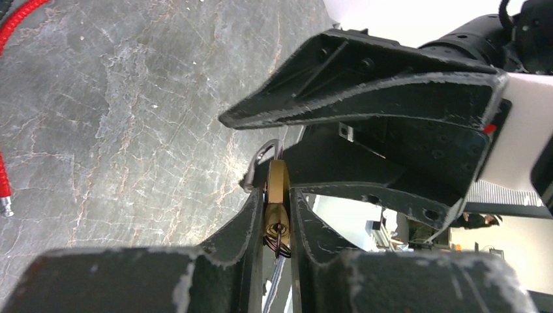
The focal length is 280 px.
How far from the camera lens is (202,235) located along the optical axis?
31.3 centimetres

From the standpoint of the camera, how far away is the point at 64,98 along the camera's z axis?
0.205m

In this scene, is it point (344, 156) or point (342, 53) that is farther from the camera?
point (344, 156)

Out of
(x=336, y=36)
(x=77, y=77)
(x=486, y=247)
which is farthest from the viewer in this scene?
(x=486, y=247)

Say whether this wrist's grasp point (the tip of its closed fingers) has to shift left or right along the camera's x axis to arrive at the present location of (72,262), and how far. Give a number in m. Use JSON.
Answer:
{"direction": "left", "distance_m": 0.023}

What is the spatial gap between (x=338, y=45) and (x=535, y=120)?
3.83 inches

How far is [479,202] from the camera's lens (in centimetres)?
381.3

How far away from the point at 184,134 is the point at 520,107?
0.269m

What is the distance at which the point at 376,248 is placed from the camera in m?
0.904

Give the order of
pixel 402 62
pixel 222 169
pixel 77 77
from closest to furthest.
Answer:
1. pixel 402 62
2. pixel 77 77
3. pixel 222 169

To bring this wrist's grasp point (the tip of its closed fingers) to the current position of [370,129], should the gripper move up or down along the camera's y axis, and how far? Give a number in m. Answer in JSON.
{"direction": "up", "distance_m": 0.036}

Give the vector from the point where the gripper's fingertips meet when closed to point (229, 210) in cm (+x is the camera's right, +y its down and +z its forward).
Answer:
(-6.2, 4.7, 20.0)

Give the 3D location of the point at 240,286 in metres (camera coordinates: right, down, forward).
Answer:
(-0.008, 0.025, 0.054)

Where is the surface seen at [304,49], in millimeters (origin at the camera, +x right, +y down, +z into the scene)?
(14, -62, 161)

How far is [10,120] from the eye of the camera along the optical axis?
181 millimetres

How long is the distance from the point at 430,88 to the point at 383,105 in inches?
0.76

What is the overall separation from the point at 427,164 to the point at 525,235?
193.18 inches

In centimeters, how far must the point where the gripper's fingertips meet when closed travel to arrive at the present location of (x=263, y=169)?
3.1

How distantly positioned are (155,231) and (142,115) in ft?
0.360

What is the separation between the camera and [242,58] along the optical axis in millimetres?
376

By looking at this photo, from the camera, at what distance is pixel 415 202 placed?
6.05 inches

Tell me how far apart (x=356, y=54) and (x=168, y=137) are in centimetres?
20.4

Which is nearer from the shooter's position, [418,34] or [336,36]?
[336,36]

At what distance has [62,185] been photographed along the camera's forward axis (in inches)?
8.02

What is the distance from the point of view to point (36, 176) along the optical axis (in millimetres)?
192

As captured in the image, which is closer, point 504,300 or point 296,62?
point 504,300

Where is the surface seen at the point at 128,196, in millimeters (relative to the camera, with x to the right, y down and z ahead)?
(-133, 34, 244)
